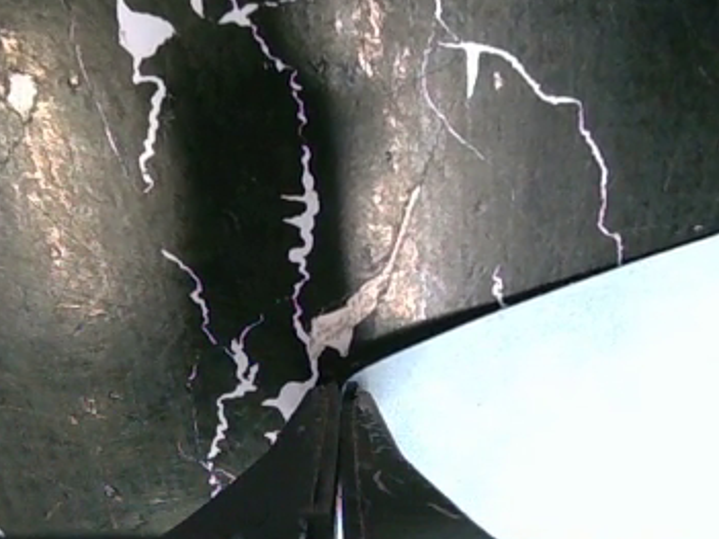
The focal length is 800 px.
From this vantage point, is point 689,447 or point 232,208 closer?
point 232,208

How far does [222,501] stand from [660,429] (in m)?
0.108

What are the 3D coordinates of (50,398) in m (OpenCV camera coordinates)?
(-0.056, 0.023, 0.142)

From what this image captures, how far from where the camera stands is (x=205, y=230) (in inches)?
5.31

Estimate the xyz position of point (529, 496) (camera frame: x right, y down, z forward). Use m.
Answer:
(0.036, 0.048, 0.168)

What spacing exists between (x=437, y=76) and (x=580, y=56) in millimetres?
24

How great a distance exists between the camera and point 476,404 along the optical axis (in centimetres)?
15.7

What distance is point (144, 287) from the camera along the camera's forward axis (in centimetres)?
13.7

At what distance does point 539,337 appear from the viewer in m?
0.153

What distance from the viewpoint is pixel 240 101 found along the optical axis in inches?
5.04

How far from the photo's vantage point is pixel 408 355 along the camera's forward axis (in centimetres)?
15.1

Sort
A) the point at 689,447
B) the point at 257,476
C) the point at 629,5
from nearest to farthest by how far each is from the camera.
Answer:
1. the point at 257,476
2. the point at 629,5
3. the point at 689,447

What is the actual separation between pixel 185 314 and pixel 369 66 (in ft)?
0.173

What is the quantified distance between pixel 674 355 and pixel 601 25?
6.7cm

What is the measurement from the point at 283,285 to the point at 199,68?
0.039 meters

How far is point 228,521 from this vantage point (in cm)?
8.4

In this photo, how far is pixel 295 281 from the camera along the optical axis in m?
0.141

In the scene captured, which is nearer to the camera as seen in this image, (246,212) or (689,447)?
(246,212)

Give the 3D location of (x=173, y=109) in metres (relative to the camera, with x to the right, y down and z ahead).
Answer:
(-0.029, -0.025, 0.127)

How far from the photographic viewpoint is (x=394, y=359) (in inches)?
5.93

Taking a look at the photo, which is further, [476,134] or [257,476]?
[476,134]

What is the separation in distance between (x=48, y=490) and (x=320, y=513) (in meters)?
0.082

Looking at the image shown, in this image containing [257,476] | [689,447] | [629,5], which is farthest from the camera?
[689,447]
